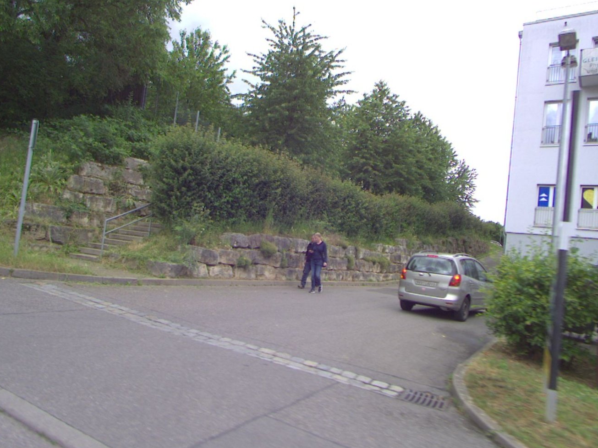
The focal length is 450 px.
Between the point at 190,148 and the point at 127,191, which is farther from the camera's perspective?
the point at 127,191

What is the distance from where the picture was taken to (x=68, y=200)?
12752 millimetres

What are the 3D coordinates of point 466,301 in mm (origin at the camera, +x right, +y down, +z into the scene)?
(4147, 1851, 11308)

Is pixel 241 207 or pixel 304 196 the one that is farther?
pixel 304 196

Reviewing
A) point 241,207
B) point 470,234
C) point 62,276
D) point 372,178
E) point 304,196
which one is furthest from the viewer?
point 470,234

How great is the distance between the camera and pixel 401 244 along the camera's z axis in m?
25.8

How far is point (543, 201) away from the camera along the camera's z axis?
82.3 feet

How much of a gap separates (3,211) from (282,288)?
7730 mm

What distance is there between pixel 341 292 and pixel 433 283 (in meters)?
3.93

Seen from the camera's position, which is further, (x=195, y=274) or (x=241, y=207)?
(x=241, y=207)

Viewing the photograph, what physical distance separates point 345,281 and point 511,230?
12685 mm

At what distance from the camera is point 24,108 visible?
700 inches

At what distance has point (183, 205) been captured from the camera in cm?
1235

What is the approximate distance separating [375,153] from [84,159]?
25.0 m

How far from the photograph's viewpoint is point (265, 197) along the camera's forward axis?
1489 cm

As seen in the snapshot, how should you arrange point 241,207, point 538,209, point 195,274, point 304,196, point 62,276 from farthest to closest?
point 538,209
point 304,196
point 241,207
point 195,274
point 62,276

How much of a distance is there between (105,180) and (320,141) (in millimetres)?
14663

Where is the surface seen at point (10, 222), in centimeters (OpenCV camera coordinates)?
(-736, -5, 1141)

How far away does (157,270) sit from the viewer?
10481 millimetres

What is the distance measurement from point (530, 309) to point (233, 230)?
8.63 m

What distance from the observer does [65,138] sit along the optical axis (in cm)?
1449

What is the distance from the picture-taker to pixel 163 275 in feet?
33.9

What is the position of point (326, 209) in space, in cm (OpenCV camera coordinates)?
(113, -57, 1915)
